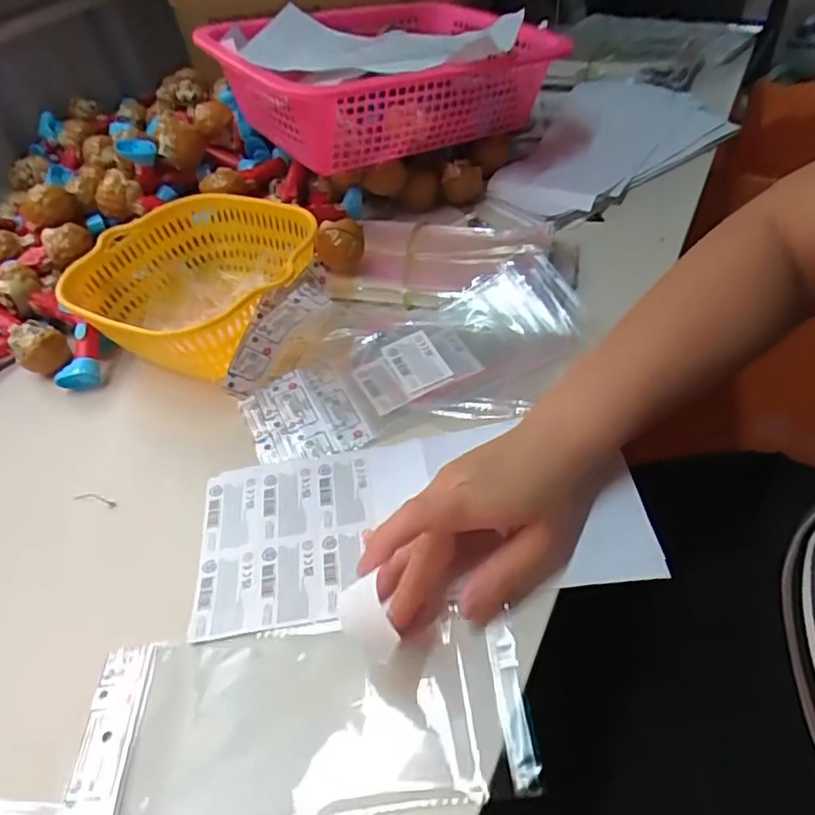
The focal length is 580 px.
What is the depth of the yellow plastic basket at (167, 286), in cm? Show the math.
Endpoints: (269, 200), (146, 361)
Real span ≈ 18.7 cm
Span in pixels = √((269 - 146)² + (361 - 200)²) = 203 px
Depth = focal length × real span / span in pixels = 580 × 18.7 / 203 = 53.4 cm
